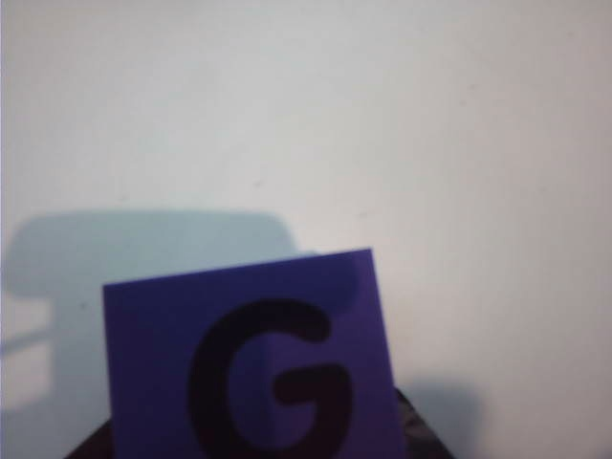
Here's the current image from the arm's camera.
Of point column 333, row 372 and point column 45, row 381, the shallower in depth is point column 333, row 372.
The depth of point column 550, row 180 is 0.142 metres.
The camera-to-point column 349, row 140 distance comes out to 0.138 metres.
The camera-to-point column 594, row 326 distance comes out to 0.136 metres.
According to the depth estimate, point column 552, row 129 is 0.145 metres from the camera.
